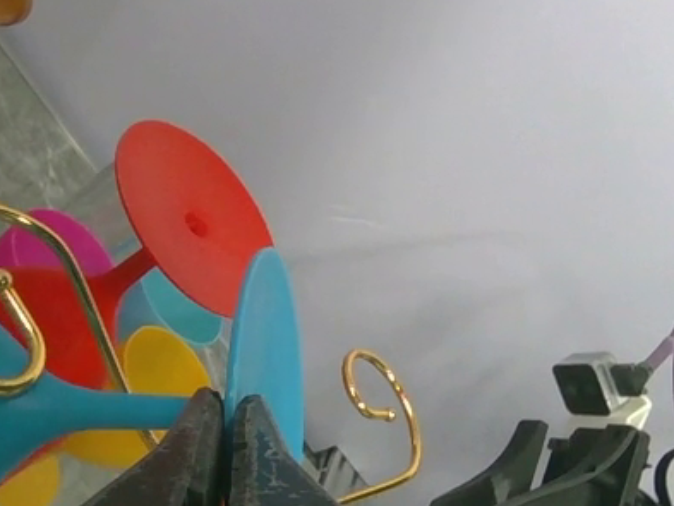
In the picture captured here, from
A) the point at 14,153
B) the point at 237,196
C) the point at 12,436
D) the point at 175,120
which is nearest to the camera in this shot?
the point at 12,436

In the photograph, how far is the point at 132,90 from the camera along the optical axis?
0.807m

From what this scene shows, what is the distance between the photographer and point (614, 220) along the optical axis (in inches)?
29.77

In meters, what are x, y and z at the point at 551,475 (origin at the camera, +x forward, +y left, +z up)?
(0.525, -0.150, -0.157)

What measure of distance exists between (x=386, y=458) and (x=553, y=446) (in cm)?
42.0

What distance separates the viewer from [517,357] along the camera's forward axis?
32.88 inches

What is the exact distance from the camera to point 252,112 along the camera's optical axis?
790 millimetres

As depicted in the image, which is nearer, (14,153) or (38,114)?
(14,153)

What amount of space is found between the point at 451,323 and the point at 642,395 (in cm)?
31.4

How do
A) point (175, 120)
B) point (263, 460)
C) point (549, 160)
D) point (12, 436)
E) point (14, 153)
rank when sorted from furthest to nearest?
point (175, 120)
point (549, 160)
point (14, 153)
point (12, 436)
point (263, 460)

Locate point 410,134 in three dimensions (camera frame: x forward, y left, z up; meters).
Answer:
(0.765, -0.071, 0.117)

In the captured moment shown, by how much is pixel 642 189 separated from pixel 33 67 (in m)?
0.653

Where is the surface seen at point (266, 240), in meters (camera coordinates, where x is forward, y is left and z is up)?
(0.273, 0.026, 0.004)

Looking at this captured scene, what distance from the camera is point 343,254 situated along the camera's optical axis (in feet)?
2.726

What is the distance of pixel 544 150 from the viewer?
74.4cm

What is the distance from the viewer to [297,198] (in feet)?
2.676

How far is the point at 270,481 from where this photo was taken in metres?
0.091

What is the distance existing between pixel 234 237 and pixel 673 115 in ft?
1.889

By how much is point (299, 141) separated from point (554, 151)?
9.99 inches

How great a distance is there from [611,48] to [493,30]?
10.4 cm

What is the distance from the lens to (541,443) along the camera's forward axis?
0.533 m

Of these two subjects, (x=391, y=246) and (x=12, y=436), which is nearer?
(x=12, y=436)
